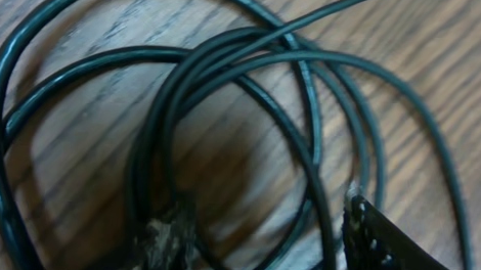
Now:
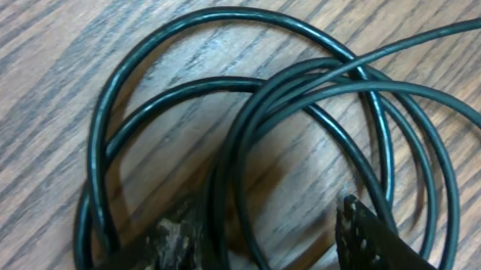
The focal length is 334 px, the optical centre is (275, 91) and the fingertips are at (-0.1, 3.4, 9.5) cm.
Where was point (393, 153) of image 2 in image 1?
[323, 126]
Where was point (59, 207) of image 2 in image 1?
out of view
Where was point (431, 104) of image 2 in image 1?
[362, 75]
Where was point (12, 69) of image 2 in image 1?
out of view
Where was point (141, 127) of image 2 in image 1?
[53, 100]
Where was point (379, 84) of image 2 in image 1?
[311, 53]
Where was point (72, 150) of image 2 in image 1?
out of view
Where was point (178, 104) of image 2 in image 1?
[98, 76]
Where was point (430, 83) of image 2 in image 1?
[361, 54]
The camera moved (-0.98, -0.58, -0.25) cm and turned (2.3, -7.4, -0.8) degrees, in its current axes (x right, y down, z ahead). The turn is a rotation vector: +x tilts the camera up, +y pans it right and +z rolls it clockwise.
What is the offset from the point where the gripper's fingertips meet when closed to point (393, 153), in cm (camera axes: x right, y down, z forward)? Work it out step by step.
Match in image 1: (323, 126)
Lens distortion: small
Without the rotation = (323, 126) rotated by (-2.3, 7.4, 0.8) degrees = (368, 142)
Shift in x = 368 − 393 = -25 px
Pixels from centre = 368 − 275 = 93 px
Depth = (focal length × move right − pixels from centre × move ahead) / shift = (334 × (-0.98) − 93 × (-0.25)) / (-25) = (-327.32 − (-23.25)) / (-25) = -304.07 / (-25) = 12.2 cm
Right of the camera = (x − centre x) × depth / focal length = (393 − 275) × 12.2 / 334 = 4.3 cm
Down from the camera = (y − centre y) × depth / focal length = (153 − 91) × 12.2 / 334 = 2.3 cm
Offset = (right, down, depth) − fingertips = (4.3, 2.3, 12.2) − (-0.1, 3.4, 9.5) = (4.4, -1.1, 2.7) cm
Between the fingers? no
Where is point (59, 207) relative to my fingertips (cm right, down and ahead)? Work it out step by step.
Match in image 1: out of view, so can't triangulate
Depth ≈ 11.0 cm
Right of the camera = (x − centre x) × depth / focal length = (59 − 275) × 11.0 / 334 = -7.1 cm
Down from the camera = (y − centre y) × depth / focal length = (207 − 91) × 11.0 / 334 = 3.8 cm
Offset = (right, down, depth) − fingertips = (-7.1, 3.8, 11.0) − (-0.1, 3.4, 9.5) = (-7.0, 0.4, 1.5) cm
Between the fingers? no
